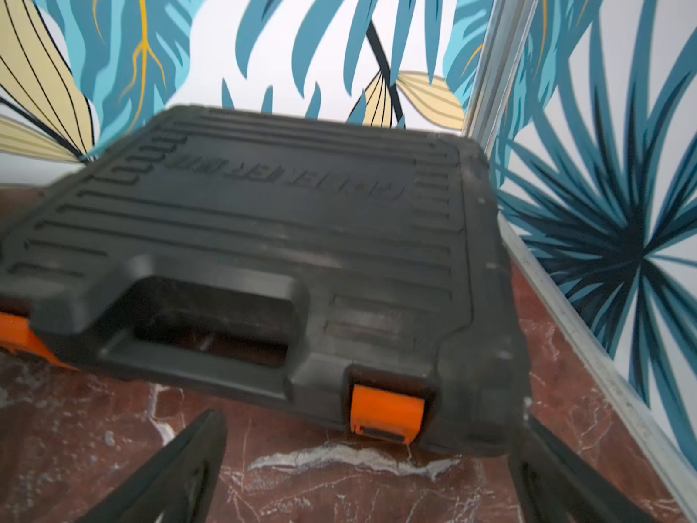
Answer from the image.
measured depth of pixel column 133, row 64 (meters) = 0.344
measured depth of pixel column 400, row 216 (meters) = 0.221
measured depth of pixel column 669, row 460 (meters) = 0.222
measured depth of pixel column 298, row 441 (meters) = 0.197
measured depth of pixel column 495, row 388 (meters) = 0.140
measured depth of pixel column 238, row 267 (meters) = 0.189
